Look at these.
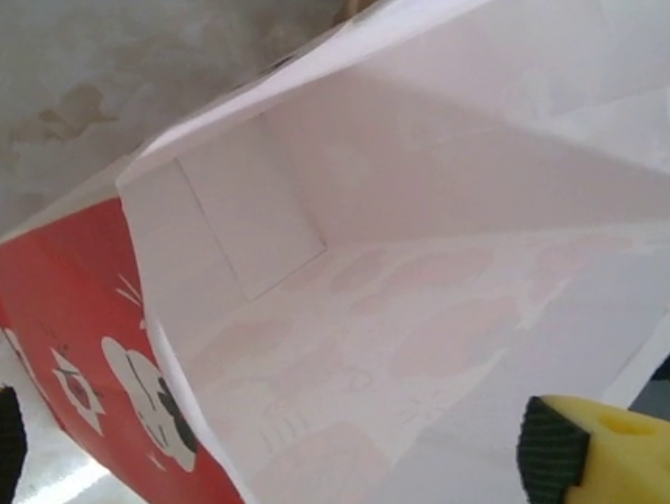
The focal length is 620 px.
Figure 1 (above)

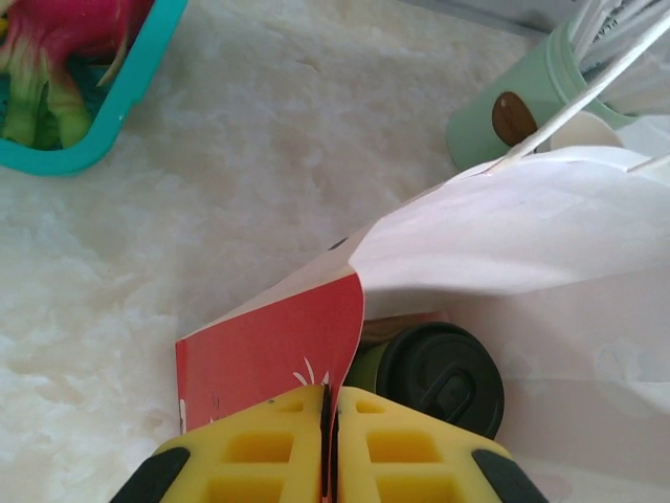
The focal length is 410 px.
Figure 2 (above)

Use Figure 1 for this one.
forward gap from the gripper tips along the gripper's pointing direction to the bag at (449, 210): 230 millimetres
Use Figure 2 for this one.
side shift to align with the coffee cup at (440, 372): right: 65 millimetres
